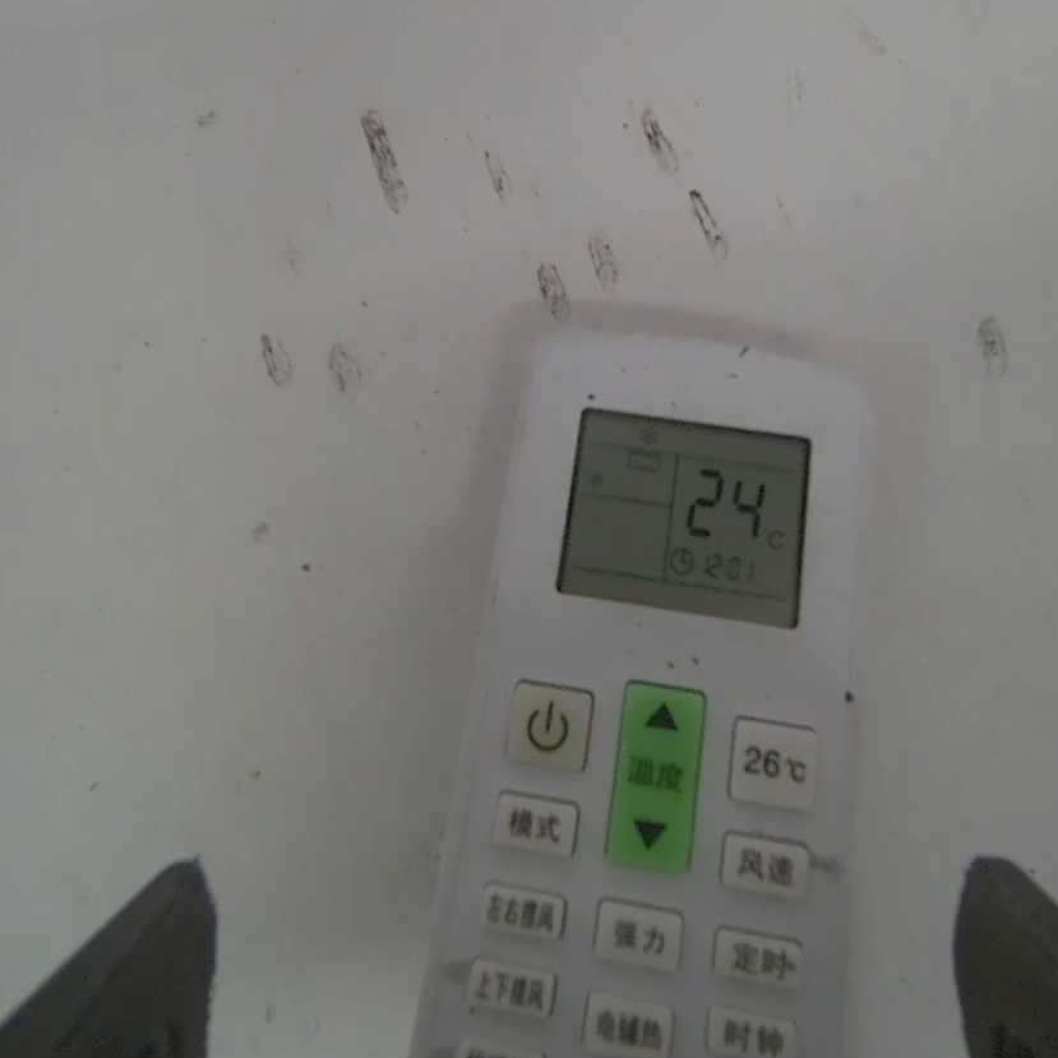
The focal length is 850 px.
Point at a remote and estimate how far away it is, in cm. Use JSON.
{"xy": [679, 663], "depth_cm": 12.1}
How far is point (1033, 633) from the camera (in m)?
0.13
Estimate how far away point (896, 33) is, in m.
0.17
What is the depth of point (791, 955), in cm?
10.9
